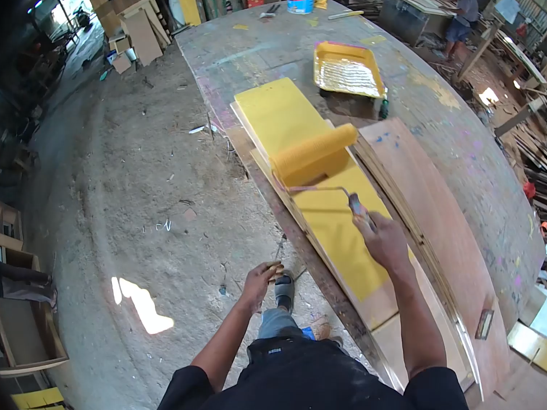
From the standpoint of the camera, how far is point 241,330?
1.477 ft

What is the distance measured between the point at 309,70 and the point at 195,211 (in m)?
1.207

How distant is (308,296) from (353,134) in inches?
43.41

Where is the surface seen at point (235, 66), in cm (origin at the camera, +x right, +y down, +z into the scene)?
(-19.2, -63.1, 87.0)

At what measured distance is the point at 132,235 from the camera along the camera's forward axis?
1508 mm

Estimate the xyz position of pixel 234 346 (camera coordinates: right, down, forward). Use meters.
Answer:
(-0.096, 0.314, 0.422)

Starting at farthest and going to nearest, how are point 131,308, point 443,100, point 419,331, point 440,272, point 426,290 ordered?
point 131,308, point 443,100, point 440,272, point 426,290, point 419,331

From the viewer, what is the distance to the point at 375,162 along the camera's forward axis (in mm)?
645

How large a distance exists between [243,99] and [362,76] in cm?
53.2

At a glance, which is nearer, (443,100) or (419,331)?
(419,331)

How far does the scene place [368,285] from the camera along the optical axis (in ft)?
1.492

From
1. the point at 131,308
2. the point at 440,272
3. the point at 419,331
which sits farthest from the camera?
the point at 131,308

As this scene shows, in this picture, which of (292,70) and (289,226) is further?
(292,70)

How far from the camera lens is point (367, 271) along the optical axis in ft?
1.526

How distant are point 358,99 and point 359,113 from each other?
0.064 metres

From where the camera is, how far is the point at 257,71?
33.42 inches

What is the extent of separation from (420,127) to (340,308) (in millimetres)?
764

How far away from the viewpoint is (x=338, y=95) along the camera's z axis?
772 millimetres

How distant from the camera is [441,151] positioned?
2.277 ft

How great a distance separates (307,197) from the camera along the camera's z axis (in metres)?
0.543

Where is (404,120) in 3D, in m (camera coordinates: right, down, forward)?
(0.524, -0.351, 0.746)

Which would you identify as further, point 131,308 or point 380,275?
point 131,308

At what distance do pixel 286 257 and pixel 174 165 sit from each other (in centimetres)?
115.4
